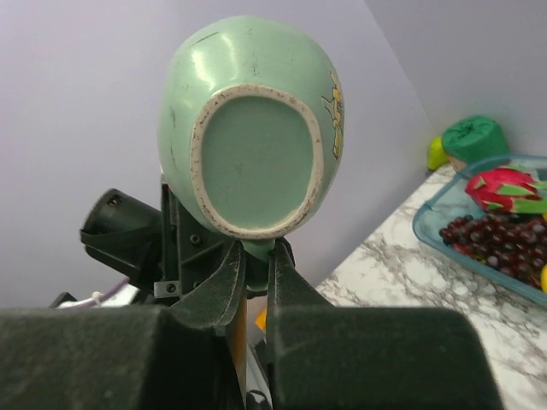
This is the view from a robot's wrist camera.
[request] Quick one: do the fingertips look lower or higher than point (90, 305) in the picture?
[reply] higher
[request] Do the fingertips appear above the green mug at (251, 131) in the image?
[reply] no
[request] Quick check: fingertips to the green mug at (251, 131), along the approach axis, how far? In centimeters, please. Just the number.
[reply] 1.2
